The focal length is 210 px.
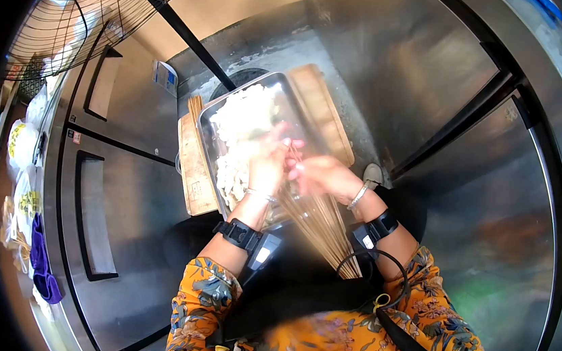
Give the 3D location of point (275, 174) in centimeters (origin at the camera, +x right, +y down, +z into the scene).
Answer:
(-0.8, -0.2, 32.4)

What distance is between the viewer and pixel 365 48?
0.478m

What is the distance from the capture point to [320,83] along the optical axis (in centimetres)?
53.4

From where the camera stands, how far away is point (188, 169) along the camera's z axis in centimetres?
59.3

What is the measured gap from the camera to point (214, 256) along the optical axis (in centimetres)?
28.1

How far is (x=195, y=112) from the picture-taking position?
0.593 m

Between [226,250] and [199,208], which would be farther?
[199,208]

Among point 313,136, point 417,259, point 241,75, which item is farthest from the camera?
point 241,75

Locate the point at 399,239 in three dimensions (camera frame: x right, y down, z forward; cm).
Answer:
(19.1, 10.6, 28.9)

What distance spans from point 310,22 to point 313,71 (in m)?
0.680

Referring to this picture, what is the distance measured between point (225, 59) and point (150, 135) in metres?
0.647

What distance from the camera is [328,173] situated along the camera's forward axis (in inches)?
13.15

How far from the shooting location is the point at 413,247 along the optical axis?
28.4 cm

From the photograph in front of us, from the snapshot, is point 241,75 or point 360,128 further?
point 241,75

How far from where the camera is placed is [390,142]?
0.549 m

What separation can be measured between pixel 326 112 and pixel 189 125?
429 millimetres

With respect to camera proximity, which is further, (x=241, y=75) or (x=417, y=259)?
(x=241, y=75)

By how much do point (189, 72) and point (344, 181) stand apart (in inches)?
44.23

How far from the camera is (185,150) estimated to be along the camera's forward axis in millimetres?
609

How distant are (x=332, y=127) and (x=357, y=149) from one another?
38.9 cm

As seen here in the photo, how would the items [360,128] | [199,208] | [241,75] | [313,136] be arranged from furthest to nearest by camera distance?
[241,75] > [360,128] > [199,208] > [313,136]

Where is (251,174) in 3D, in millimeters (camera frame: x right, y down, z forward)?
(-47, -1, 330)

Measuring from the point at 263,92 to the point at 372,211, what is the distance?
39.5cm
